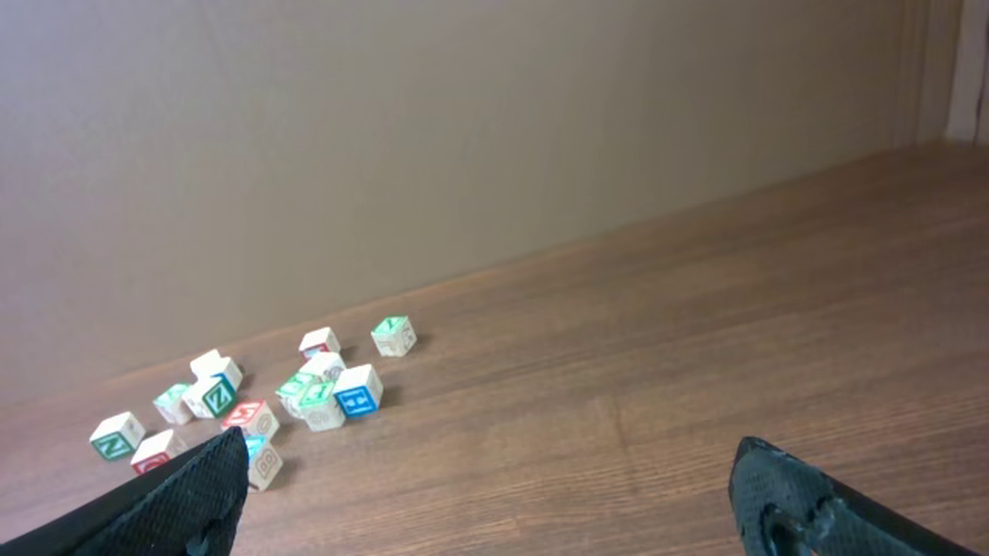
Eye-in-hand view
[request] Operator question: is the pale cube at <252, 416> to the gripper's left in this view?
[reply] yes
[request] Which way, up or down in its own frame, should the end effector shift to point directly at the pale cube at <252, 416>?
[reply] down
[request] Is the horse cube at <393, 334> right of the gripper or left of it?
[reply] left
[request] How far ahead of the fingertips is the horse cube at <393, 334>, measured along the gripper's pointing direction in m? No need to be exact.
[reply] 0.36 m
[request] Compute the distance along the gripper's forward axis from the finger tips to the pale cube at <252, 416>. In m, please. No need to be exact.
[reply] 0.27 m
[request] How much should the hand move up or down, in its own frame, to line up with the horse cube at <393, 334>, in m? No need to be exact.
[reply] down: 0.19 m
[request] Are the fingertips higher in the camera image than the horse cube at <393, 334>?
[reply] no
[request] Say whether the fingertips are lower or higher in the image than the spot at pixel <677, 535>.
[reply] higher
